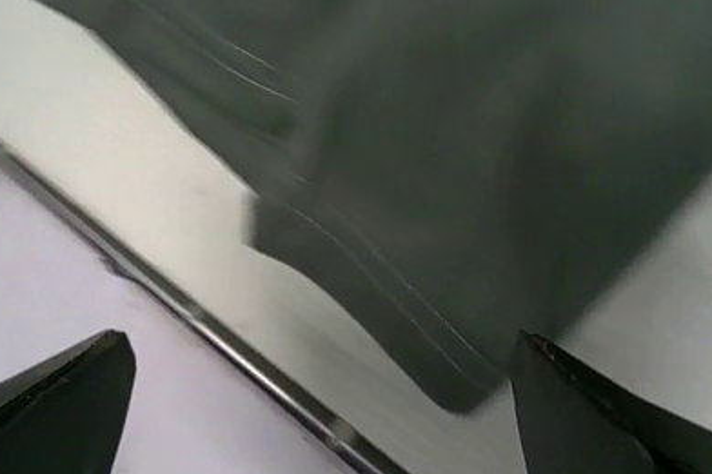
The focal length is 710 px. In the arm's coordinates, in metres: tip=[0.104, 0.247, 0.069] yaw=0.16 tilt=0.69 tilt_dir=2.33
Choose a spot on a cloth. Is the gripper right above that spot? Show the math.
Cloth: at (473, 51)
Where the gripper would land: (420, 268)
Offset right in the picture ≈ 0.012 m
Offset up in the picture ≈ 0.059 m
Picture right, in the arm's axes = (cos(yaw), sin(yaw)) = (cos(0.16), sin(0.16)) = (0.987, 0.159)
Picture up, in the arm's axes = (-sin(yaw), cos(yaw)) = (-0.159, 0.987)
Move = offset right × picture right + offset up × picture up = 0.012 × (0.987, 0.159) + 0.059 × (-0.159, 0.987) = (0.002, 0.060) m
Target = tip + move = (0.104, 0.247) + (0.002, 0.060) = (0.106, 0.307) m
Length of the move = √(0.002² + 0.060²) = 0.060 m
Lined up (within 0.02 m)? 0.060 ≥ 0.02, so no
